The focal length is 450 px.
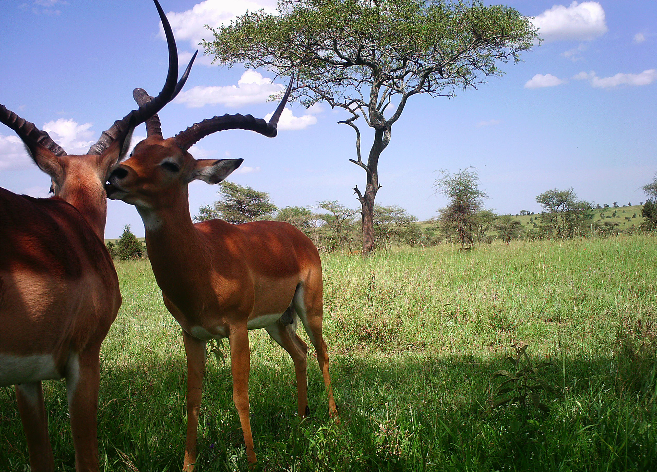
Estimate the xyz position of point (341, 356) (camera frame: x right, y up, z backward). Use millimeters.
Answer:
(144, -1311, -4930)

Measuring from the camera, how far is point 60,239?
203 centimetres

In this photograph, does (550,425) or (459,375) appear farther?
(459,375)

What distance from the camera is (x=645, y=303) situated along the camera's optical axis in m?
5.97

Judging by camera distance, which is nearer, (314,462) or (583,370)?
(314,462)

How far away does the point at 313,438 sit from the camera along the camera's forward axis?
2703 millimetres

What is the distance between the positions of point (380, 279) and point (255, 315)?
14.9 feet

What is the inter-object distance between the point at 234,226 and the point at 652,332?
13.9ft

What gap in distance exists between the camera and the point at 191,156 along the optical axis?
271 cm

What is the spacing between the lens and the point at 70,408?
2021 millimetres

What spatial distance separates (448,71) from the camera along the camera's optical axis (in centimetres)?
1595

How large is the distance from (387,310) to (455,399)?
117 inches

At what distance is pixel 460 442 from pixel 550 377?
1.87 meters

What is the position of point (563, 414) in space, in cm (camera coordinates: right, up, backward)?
(131, -99, -254)

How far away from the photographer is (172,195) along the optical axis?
8.39ft

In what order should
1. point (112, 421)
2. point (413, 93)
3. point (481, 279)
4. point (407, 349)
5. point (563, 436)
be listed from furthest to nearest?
point (413, 93)
point (481, 279)
point (407, 349)
point (112, 421)
point (563, 436)

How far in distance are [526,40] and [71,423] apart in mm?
17424

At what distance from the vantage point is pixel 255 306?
3066mm

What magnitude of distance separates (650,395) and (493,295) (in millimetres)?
3561

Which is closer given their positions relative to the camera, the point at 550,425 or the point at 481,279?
the point at 550,425

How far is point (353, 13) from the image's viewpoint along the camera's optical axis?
45.4ft

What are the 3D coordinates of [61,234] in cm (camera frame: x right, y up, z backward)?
(-121, 1, -206)

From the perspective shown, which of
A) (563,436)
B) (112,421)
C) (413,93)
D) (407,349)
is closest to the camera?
(563,436)
